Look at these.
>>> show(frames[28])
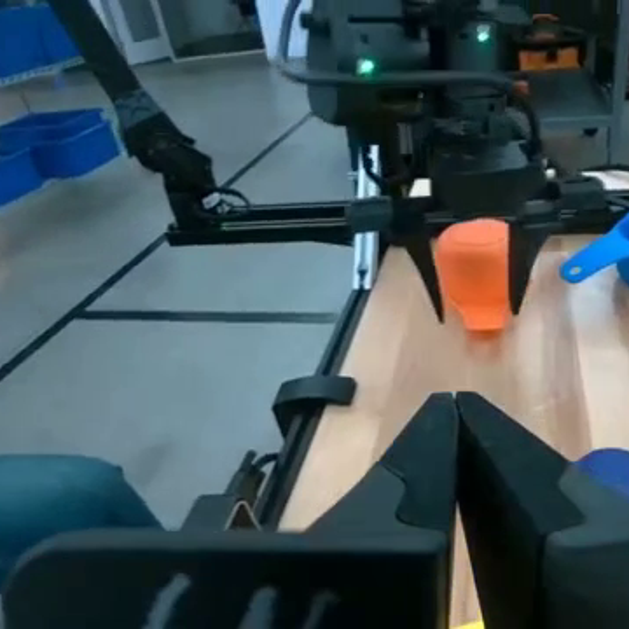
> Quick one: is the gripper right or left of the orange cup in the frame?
left
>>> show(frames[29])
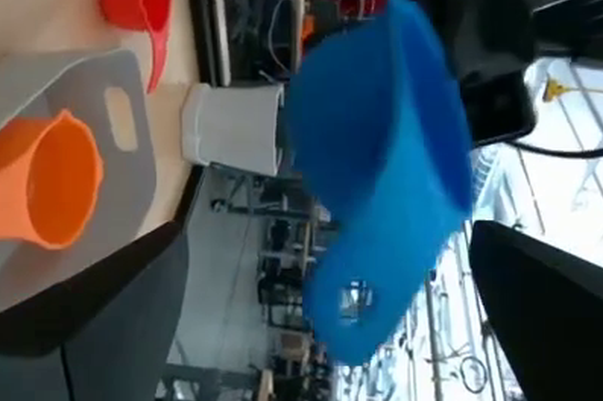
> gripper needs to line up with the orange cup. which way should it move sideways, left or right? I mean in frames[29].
left
